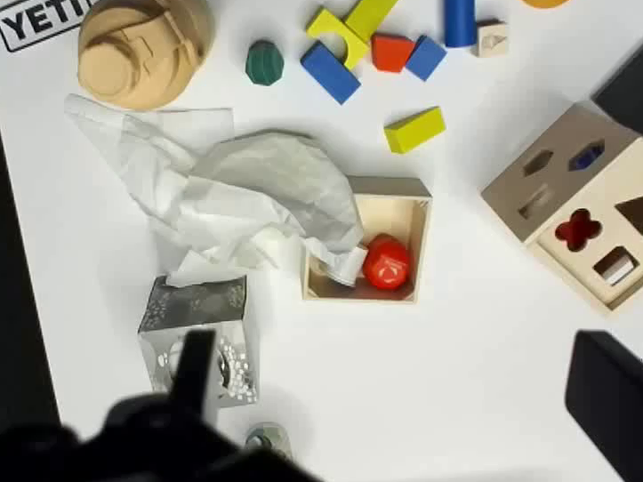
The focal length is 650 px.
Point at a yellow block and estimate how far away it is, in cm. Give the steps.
Position in the image: (415, 130)
Endpoints: (387, 142), (443, 120)
Span in pixels = √((443 - 387)² + (142 - 120)²) = 60 px
Real span ≈ 6.3 cm
Distance = focal length · real span / span in pixels = 650 · 6.3 / 60 = 68.2 cm
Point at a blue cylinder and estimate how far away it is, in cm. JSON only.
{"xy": [458, 13], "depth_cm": 64.0}
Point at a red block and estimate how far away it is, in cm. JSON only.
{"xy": [391, 52], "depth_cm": 65.1}
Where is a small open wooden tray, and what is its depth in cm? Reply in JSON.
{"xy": [418, 225], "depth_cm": 72.4}
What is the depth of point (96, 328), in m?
0.834
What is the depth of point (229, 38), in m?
0.674
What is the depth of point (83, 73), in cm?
44.2
